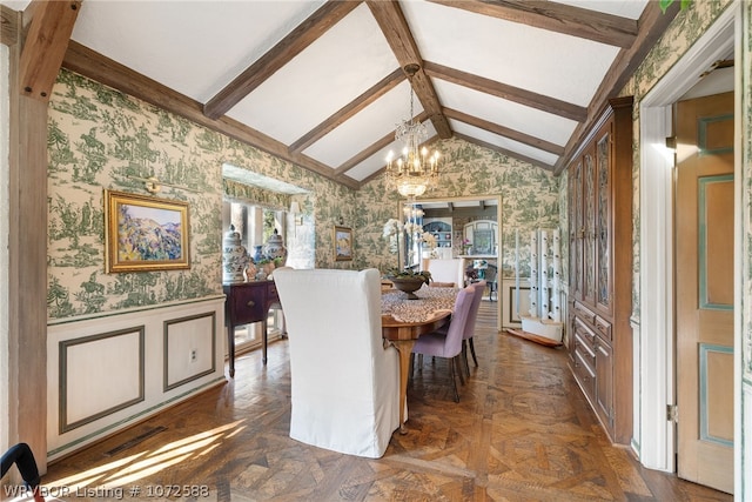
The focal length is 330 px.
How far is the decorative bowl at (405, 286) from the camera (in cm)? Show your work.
Opposite edges: (389, 279), (425, 280)
Real size ≈ 31.8 cm
Size in the image = sqrt((425 - 389)^2 + (280 - 279)^2) = 36 px
Depth = focal length * real size / size in the image = 330 * 31.8 / 36 = 291.5 cm
